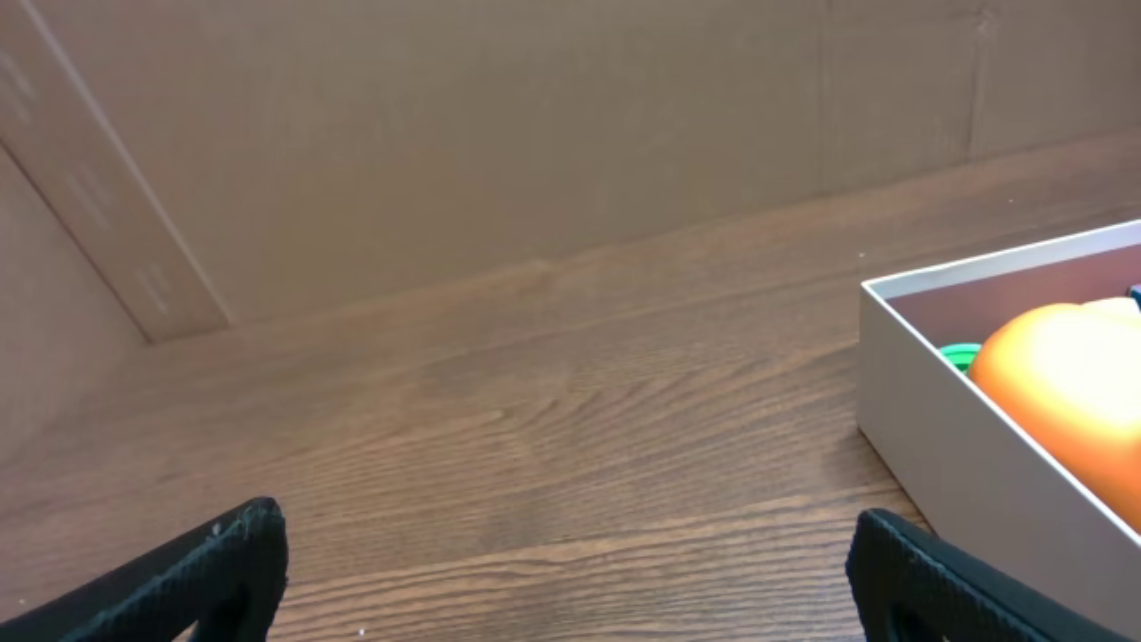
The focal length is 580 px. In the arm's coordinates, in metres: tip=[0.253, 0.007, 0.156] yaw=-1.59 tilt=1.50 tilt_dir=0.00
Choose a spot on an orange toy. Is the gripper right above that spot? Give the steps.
Orange toy: at (1070, 366)
Where the gripper would land: below the picture
Offset right in the picture ≈ 0.169 m
Offset up in the picture ≈ 0.107 m
Picture right, in the arm's axes = (cos(yaw), sin(yaw)) = (cos(-1.59), sin(-1.59)) = (-0.019, -1.000)
Picture up, in the arm's axes = (-sin(yaw), cos(yaw)) = (1.000, -0.019)
Move = offset right × picture right + offset up × picture up = 0.169 × (-0.019, -1.000) + 0.107 × (1.000, -0.019) = (0.104, -0.171) m
Target = tip + move = (0.253, 0.007) + (0.104, -0.171) = (0.357, -0.164) m
Length of the move = √(0.104² + (-0.171)²) = 0.200 m
Lined up (within 0.02 m)? 0.200 ≥ 0.02, so no
